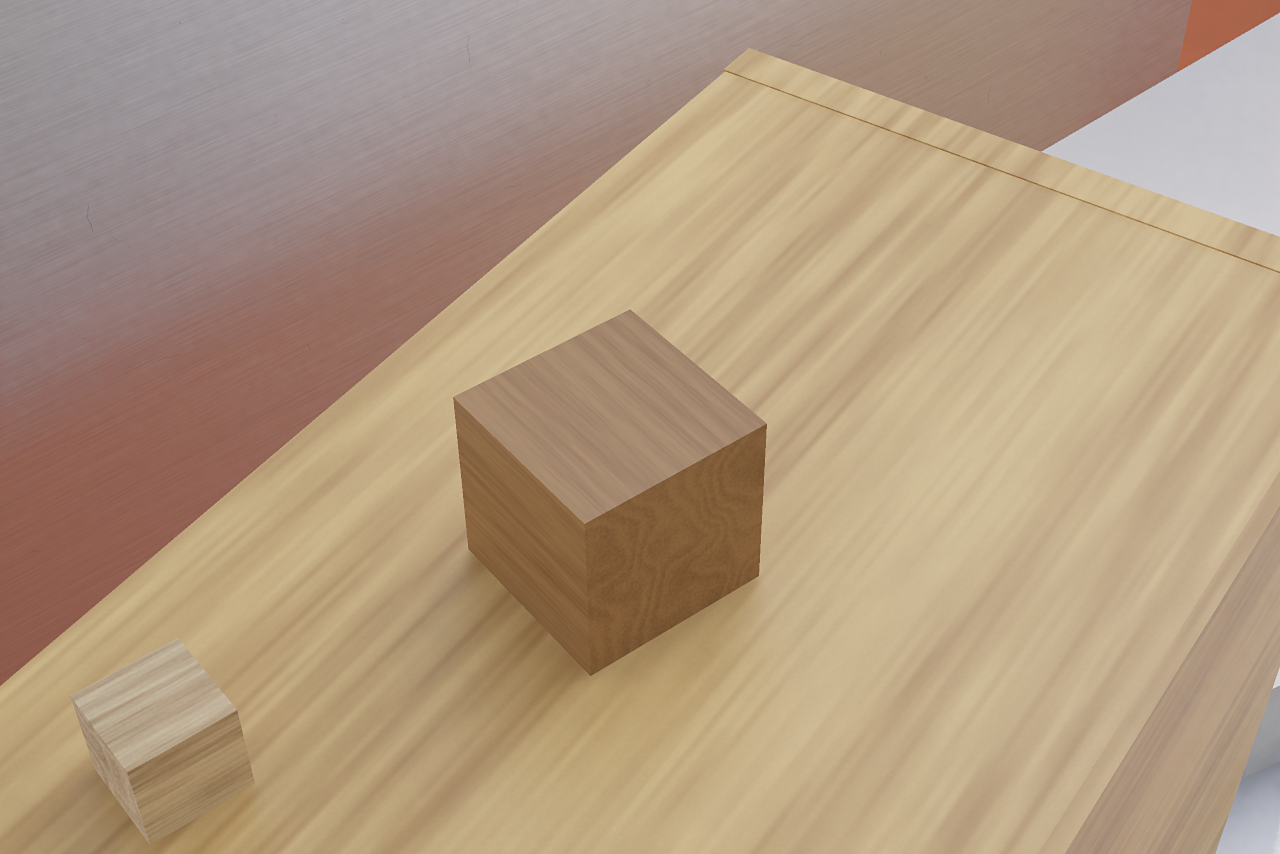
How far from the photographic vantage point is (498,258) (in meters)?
1.007

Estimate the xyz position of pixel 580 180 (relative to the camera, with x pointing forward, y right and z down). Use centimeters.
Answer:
(101.8, -3.2, -13.1)

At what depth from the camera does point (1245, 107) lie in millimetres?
1060

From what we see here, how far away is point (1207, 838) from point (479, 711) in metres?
0.301

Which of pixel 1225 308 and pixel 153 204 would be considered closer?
pixel 1225 308

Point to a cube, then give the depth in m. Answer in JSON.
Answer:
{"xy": [611, 487], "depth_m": 0.364}

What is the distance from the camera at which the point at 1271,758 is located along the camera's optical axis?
28.82 inches

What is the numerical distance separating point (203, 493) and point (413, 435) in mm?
540

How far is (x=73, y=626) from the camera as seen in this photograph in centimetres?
39.8

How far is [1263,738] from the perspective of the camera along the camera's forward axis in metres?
0.717

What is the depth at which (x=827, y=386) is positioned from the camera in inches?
17.73

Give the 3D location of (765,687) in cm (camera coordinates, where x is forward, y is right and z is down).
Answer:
(38.5, 2.5, 5.2)

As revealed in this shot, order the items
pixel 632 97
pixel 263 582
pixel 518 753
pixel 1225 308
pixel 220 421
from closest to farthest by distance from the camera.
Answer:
1. pixel 518 753
2. pixel 263 582
3. pixel 1225 308
4. pixel 220 421
5. pixel 632 97

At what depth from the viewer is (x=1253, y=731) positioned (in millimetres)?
577

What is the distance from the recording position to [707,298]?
474mm

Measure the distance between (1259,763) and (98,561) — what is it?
0.541m

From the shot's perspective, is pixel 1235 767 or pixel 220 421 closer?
pixel 1235 767

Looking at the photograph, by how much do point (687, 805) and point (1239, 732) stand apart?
0.241 m
